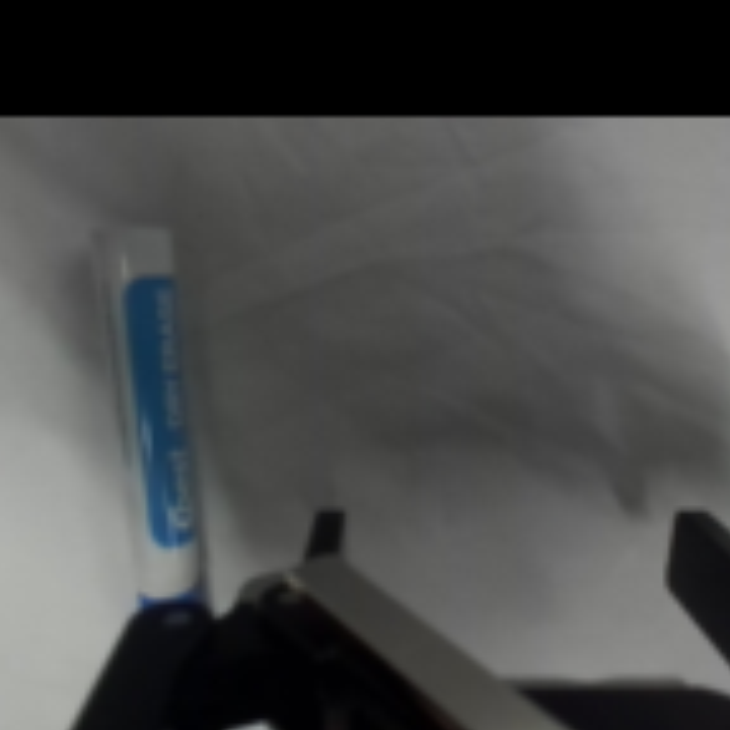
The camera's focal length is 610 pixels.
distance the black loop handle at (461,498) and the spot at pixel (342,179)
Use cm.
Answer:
No black loop handle in view, so I can't say.
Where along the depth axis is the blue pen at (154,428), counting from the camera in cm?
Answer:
15 cm
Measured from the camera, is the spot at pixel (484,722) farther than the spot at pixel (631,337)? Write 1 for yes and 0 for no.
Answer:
0
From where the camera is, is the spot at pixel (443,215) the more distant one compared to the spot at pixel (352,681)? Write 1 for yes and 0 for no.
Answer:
1
